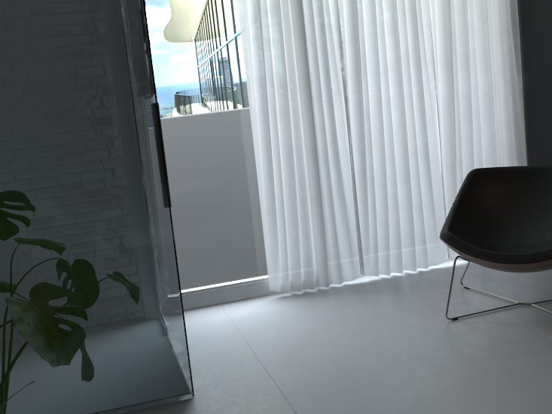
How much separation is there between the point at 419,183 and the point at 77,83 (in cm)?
244

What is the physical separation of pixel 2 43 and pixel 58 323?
1.29 m

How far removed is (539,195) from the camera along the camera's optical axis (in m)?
3.76

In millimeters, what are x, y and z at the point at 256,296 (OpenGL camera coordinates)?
(-125, -561, -4191)

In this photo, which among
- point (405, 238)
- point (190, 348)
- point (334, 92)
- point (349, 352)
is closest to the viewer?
point (349, 352)

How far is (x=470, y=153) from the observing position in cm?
436

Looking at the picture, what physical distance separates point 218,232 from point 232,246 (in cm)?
13

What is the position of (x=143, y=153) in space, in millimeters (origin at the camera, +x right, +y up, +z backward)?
(-541, 217, -2681)

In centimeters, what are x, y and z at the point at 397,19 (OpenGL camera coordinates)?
(74, 115, -407)

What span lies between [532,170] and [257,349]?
1.83 metres

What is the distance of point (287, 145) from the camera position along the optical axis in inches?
158

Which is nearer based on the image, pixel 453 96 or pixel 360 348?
pixel 360 348

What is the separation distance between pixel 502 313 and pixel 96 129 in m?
2.26

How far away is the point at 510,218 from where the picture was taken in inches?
149

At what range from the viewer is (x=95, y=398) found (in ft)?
9.09

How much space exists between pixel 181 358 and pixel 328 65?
2.01 m

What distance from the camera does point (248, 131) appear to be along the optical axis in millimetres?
4075

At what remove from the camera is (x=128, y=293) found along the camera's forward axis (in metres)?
2.74

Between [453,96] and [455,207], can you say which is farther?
[453,96]

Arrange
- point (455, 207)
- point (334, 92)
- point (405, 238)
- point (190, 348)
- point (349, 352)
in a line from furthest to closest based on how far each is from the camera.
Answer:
point (405, 238), point (334, 92), point (455, 207), point (190, 348), point (349, 352)

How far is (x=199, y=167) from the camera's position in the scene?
402 cm

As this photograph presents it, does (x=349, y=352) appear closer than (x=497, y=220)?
Yes

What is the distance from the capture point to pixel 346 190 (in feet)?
13.8
